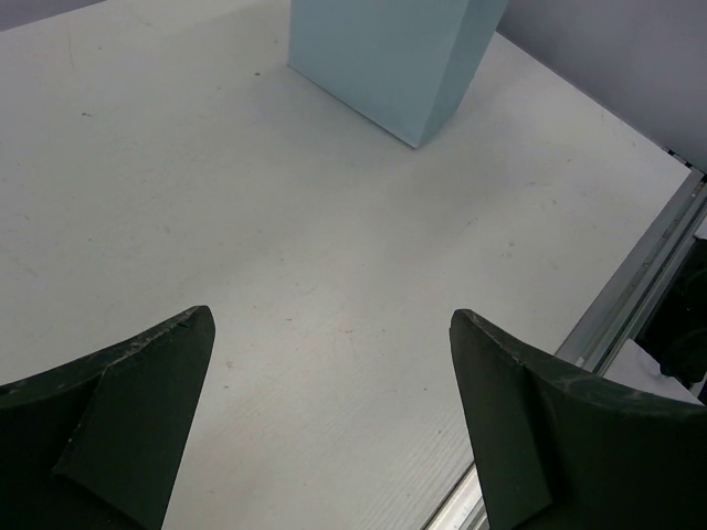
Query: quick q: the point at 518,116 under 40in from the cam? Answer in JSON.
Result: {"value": true}
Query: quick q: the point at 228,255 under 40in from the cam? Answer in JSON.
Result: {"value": true}
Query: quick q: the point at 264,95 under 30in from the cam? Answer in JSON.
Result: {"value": true}
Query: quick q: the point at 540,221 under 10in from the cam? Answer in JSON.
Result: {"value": false}
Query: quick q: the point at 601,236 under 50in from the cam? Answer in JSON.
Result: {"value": true}
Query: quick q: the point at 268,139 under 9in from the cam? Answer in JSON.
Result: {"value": false}
